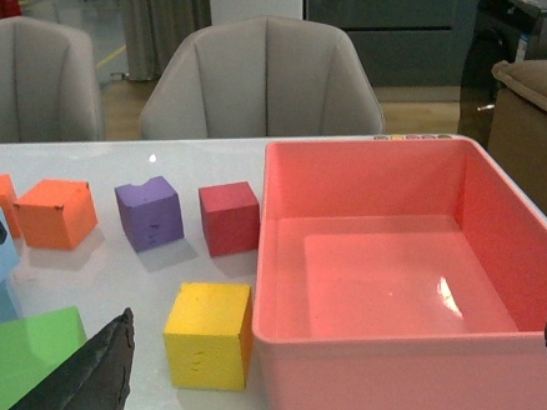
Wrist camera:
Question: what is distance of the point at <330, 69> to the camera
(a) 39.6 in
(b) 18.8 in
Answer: a

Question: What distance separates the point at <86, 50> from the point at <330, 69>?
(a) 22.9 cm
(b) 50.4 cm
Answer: b

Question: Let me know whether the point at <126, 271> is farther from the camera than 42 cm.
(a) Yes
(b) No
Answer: a

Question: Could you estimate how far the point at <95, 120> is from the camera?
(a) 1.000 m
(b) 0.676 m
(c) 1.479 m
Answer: a

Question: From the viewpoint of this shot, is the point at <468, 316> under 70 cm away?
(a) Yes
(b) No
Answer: a

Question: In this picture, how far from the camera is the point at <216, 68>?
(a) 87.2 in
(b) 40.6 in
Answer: b

